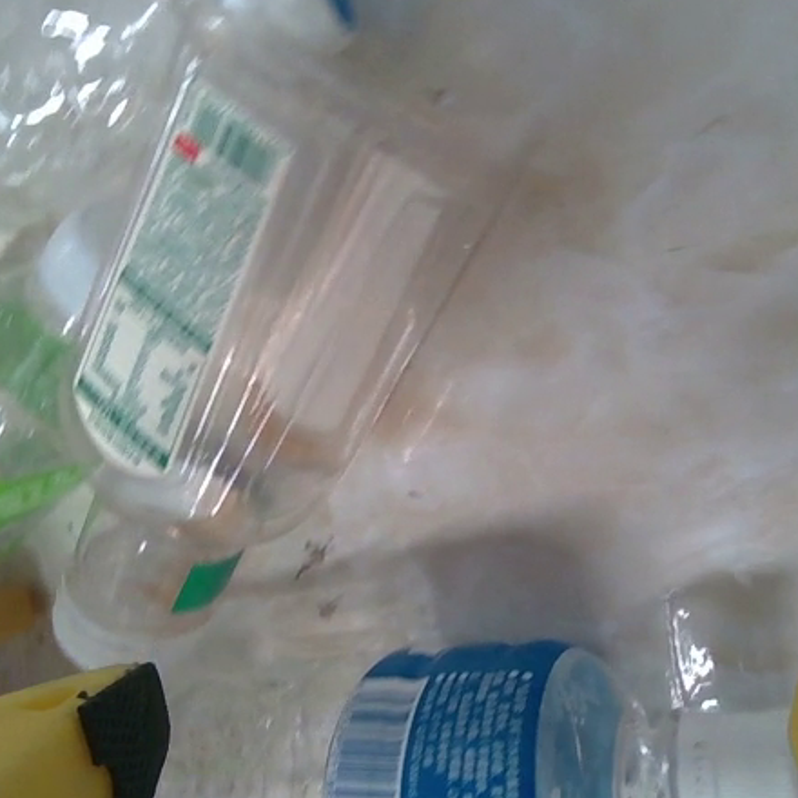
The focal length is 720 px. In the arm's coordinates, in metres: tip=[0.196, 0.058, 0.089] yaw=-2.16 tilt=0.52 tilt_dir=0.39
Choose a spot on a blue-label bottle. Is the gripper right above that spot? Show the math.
Blue-label bottle: at (501, 749)
Spot straight below the gripper: (628, 526)
Gap right in the picture ≈ -0.008 m
Gap up in the picture ≈ -0.026 m
Picture right, in the arm's axes = (cos(yaw), sin(yaw)) = (cos(-2.16), sin(-2.16)) = (-0.556, -0.831)
Picture up, in the arm's axes = (-sin(yaw), cos(yaw)) = (0.831, -0.556)
Move = gap right × picture right + gap up × picture up = -0.008 × (-0.556, -0.831) + (-0.026) × (0.831, -0.556) = (-0.017, 0.021) m
Goal = tip + move = (0.196, 0.058) + (-0.017, 0.021) = (0.179, 0.079) m
Distance to move = √((-0.017)² + 0.021²) = 0.027 m
Lined up (within 0.02 m)? 0.027 ≥ 0.02, so no
